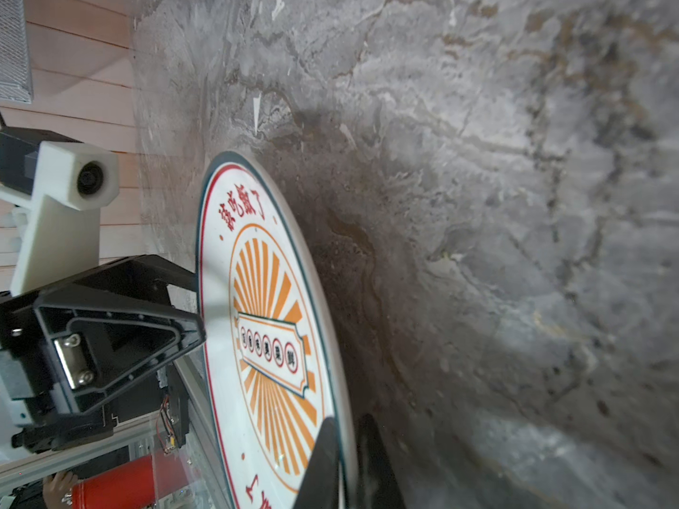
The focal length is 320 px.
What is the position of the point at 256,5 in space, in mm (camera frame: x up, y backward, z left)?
(124, -171, 44)

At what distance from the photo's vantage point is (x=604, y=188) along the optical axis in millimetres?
60

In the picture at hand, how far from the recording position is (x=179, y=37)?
0.30m

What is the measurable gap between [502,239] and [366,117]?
0.06m

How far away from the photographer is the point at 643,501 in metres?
0.06

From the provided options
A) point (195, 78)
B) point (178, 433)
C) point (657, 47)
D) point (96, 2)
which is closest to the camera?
point (657, 47)

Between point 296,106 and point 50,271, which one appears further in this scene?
point 50,271

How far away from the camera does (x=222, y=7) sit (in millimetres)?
211

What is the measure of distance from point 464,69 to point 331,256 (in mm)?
80

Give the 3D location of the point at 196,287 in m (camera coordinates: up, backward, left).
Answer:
(-0.021, -0.223, 0.098)

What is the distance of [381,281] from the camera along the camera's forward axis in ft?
0.37

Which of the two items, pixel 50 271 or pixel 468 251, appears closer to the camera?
pixel 468 251

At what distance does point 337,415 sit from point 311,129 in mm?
108

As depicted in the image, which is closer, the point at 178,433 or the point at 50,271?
the point at 50,271

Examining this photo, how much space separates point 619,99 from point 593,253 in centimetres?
2.7

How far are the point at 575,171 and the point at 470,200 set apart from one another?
24mm

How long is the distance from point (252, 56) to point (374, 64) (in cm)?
10.7

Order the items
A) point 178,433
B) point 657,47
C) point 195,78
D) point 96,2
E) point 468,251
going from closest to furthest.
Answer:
1. point 657,47
2. point 468,251
3. point 195,78
4. point 178,433
5. point 96,2

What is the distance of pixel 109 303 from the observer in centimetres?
17.3

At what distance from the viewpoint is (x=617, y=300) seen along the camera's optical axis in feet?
0.20

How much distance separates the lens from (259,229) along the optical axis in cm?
14.8

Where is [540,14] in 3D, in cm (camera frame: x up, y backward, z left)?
(4.8, -6.6, -4.3)

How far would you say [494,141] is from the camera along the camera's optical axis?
0.250ft
